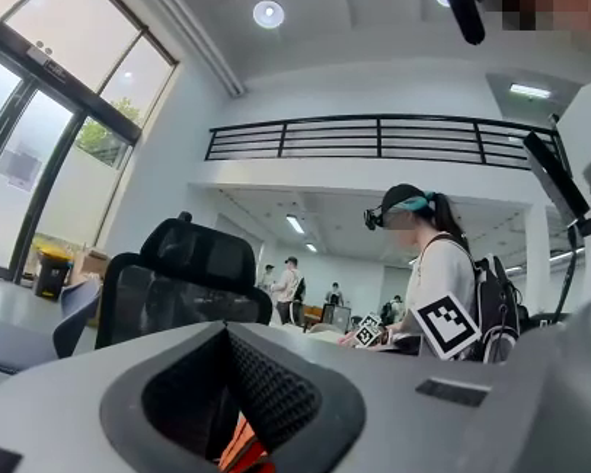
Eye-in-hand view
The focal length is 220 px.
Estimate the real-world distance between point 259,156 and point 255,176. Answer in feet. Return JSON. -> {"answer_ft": 2.0}
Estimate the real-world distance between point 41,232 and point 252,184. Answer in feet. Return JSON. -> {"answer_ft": 10.1}
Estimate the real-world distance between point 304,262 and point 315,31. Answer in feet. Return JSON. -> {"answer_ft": 20.3}
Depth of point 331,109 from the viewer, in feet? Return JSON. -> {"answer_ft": 11.4}
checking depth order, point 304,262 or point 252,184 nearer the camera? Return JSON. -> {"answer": "point 252,184"}
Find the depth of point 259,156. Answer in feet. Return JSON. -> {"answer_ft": 12.0}
